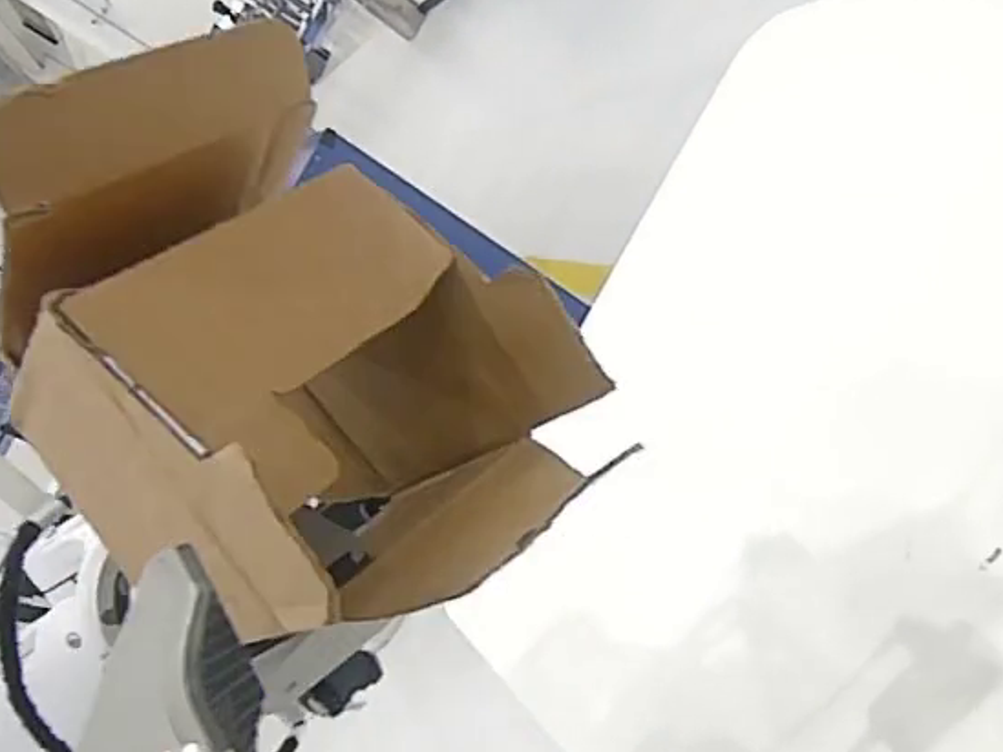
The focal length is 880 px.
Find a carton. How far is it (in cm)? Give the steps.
Position in the image: (234, 353)
Edges: (72, 76), (460, 593)
Apparent size = sqrt((460 - 72)**2 + (593 - 76)**2) = 646 px
Real size ~ 13.1 cm
Distance from the camera = focal length * real size / apparent size = 880 * 13.1 / 646 = 17.8 cm
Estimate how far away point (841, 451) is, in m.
0.474
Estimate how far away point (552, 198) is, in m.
2.994
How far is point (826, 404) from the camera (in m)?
0.497
